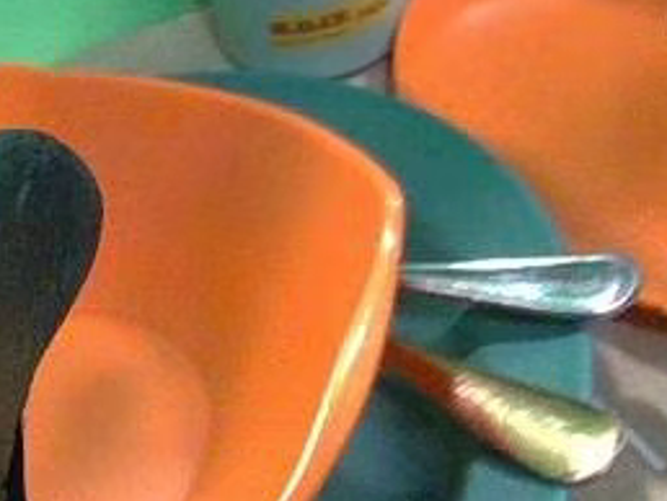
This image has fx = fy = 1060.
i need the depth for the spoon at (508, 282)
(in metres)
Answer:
0.264 metres.
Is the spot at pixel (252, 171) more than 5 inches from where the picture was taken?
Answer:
Yep.
